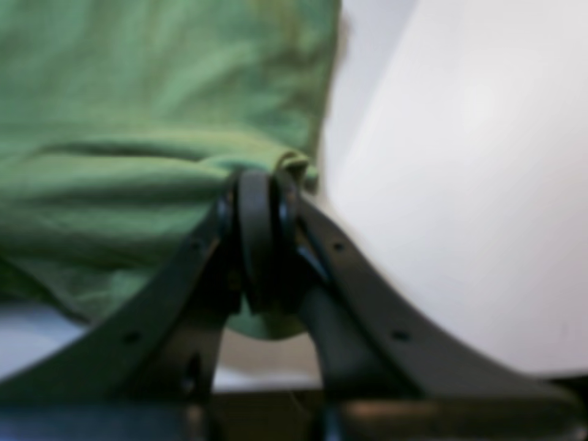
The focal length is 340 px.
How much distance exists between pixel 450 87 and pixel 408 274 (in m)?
0.15

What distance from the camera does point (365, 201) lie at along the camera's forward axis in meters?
0.24

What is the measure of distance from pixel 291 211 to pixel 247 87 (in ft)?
0.44

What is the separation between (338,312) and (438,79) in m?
0.26

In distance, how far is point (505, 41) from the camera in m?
0.29

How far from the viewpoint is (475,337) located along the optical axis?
24.5cm

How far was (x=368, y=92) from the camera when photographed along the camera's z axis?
253 mm

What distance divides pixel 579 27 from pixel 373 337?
40.0cm

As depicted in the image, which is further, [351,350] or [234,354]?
[234,354]

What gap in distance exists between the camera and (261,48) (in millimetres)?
204

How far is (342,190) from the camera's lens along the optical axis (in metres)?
0.24

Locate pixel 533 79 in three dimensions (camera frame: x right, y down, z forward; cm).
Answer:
(19.8, -11.7, 29.2)

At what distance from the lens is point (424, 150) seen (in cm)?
25.8

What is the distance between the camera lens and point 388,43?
26.3 centimetres

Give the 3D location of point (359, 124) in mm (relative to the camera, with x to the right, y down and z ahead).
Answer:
(47, -70, 248)

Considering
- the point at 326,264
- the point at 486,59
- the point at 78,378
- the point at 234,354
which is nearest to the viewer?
the point at 78,378

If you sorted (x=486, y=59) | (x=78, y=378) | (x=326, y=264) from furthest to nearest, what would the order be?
(x=486, y=59)
(x=326, y=264)
(x=78, y=378)

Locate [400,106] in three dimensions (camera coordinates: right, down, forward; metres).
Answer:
(0.079, -0.086, 0.258)

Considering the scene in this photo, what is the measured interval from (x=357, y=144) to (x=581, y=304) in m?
0.21

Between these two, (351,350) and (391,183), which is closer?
(351,350)

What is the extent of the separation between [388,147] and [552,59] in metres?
0.18

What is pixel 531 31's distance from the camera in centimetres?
29.9

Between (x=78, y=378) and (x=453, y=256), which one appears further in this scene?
(x=453, y=256)
